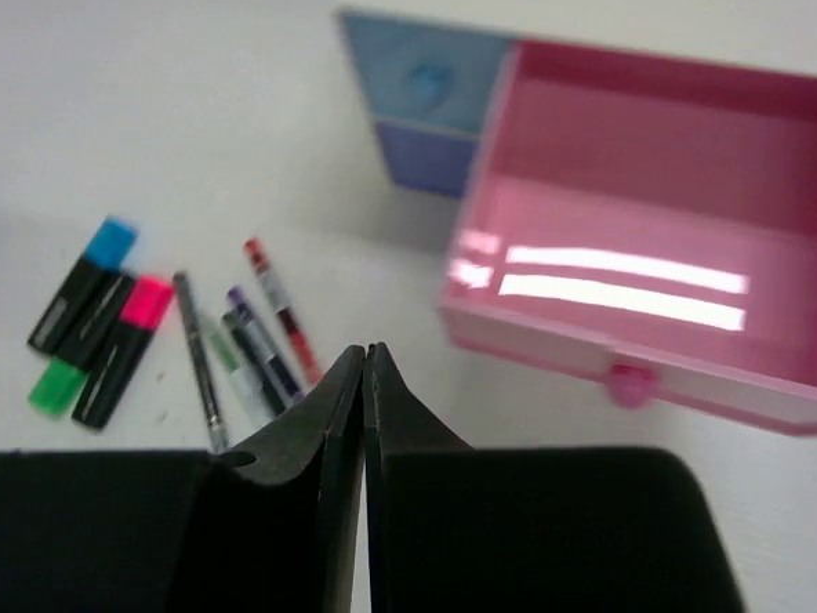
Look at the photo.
> what's the side-to-side gap from the fingers to the pink-capped highlighter located at column 149, row 301
Use millimeters.
Just about 153 mm to the left.
> Is the pink drawer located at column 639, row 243 to the gripper's left or to its right?
From what I can see, right.
> Would the pink drawer remain out ahead of the end effector after it moves 210 mm forward? Reply YES or NO.
NO
